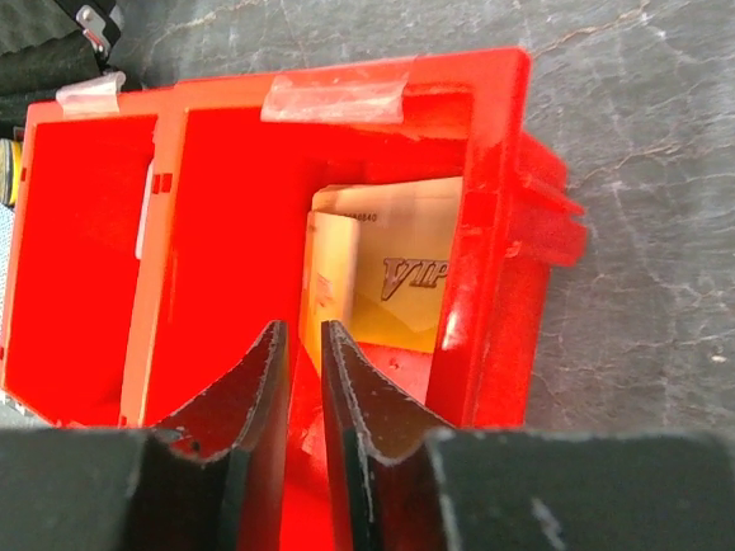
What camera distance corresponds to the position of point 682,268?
0.168 m

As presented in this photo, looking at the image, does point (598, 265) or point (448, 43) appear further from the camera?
point (448, 43)

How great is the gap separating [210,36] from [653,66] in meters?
0.223

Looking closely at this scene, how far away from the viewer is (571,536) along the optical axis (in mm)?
31

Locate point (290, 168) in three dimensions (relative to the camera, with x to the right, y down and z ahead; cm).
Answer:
(-3.1, -4.2, 21.4)

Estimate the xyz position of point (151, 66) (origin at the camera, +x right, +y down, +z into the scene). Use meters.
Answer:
(-0.134, -0.130, 0.325)

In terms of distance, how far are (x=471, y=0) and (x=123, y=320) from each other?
0.772 ft

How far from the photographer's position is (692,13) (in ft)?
0.558

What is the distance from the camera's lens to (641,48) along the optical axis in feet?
0.581

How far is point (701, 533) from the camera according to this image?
3.2 cm

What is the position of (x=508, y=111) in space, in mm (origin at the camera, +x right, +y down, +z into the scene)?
(30, -35, 120)

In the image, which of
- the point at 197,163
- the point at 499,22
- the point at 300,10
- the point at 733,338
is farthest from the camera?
the point at 300,10

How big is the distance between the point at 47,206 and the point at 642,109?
0.255 metres

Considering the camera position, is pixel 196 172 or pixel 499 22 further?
pixel 499 22

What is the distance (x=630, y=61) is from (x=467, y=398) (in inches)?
4.88

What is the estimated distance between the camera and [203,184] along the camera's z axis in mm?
185

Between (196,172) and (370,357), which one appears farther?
(370,357)

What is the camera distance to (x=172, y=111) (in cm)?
18.0

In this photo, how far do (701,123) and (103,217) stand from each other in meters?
0.261

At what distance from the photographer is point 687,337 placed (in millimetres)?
167

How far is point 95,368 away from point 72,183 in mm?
101

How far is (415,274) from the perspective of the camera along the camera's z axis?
0.198 m

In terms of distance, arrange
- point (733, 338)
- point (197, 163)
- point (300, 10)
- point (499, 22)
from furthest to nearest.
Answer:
point (300, 10) > point (499, 22) > point (197, 163) > point (733, 338)
